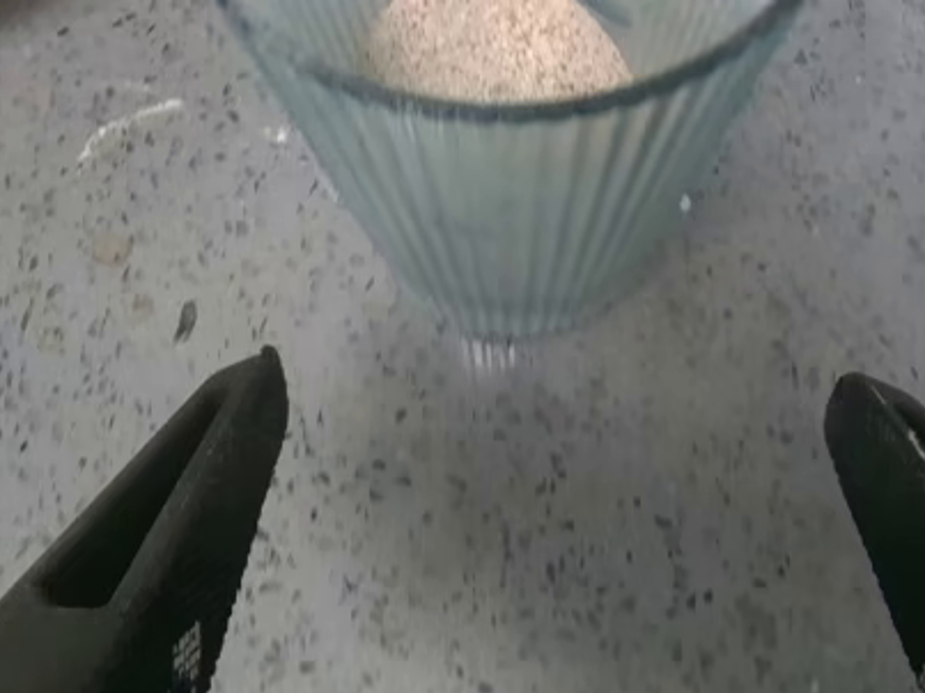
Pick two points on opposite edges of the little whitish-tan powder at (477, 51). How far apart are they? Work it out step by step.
Physical span ≈ 6.7 cm
Edge pixels: (368, 51), (618, 51)
Span in pixels = 618 − 368 = 250 px
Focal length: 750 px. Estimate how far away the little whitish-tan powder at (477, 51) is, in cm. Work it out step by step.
Depth = focal length × physical span / span in pixels = 750 × 6.7 / 250 = 20.1 cm
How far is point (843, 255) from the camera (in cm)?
18.9
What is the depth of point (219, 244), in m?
0.194
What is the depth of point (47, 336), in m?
0.191
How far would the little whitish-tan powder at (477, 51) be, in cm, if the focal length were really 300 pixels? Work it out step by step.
Depth = focal length × physical span / span in pixels = 300 × 6.7 / 250 = 8.0 cm
